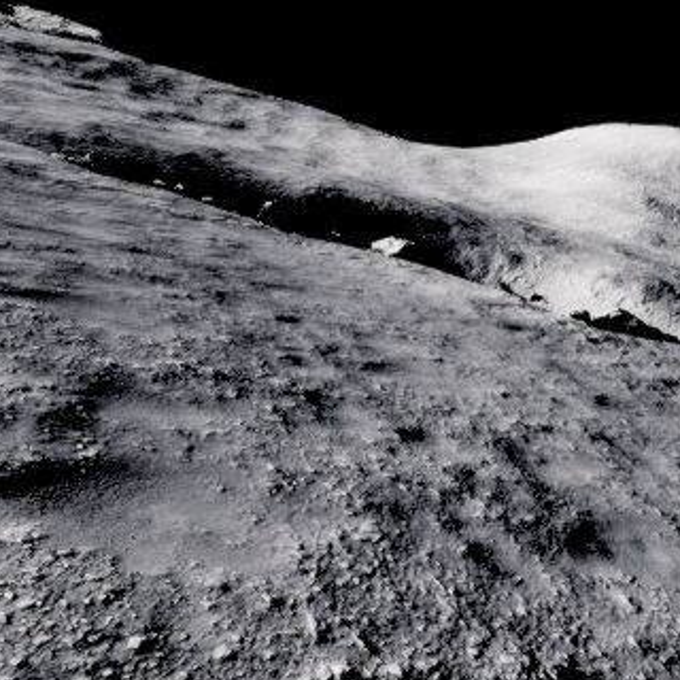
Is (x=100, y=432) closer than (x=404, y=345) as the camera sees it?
Yes

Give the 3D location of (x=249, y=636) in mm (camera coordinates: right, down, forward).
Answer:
(-407, 1333, 2858)

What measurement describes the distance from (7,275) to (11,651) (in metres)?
6.08

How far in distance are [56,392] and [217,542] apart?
2020 millimetres

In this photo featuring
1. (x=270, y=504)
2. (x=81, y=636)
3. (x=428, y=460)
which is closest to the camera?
(x=81, y=636)

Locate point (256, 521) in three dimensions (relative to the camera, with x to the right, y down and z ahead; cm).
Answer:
(-50, 109, 392)

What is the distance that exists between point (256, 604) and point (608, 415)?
318 inches

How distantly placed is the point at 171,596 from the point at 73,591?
431mm

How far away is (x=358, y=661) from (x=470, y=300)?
1500cm

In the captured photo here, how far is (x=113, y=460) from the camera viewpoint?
4.10 meters

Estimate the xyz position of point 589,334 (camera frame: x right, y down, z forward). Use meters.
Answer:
(6.06, 0.00, 17.01)

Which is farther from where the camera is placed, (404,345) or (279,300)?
(279,300)

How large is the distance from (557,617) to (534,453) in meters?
3.36

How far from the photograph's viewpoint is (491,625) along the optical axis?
3.63 metres

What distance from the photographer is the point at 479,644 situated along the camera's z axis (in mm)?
3396

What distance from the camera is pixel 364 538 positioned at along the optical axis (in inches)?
164

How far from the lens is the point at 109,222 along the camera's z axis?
1386 cm

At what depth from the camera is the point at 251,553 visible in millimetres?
3553

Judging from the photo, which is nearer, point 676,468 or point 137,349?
point 137,349

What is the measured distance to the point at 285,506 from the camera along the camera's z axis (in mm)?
4243

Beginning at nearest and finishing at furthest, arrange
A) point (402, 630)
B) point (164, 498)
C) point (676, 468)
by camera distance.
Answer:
point (402, 630) < point (164, 498) < point (676, 468)

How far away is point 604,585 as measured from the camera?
464 centimetres

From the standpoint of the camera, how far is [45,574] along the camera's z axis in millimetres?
2823
